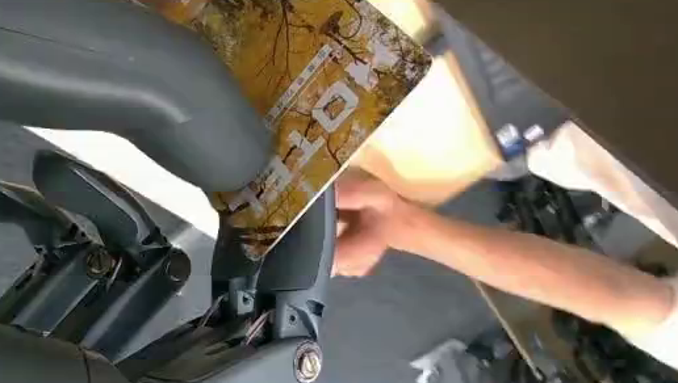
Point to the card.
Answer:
(294, 64)

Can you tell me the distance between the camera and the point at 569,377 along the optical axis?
77.47 inches

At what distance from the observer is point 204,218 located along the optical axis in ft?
1.582

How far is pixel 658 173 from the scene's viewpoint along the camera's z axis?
0.226 m

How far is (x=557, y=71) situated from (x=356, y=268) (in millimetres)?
270

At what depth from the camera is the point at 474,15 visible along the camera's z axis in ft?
1.169

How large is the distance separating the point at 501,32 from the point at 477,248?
293mm

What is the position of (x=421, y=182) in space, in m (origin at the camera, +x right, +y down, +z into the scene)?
(0.081, -0.008, 0.598)

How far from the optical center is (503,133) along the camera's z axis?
564mm

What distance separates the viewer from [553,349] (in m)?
2.111

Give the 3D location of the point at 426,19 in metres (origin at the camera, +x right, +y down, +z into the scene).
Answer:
(0.060, -0.123, 0.428)

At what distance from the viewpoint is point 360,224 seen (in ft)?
1.682

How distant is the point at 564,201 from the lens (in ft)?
7.848
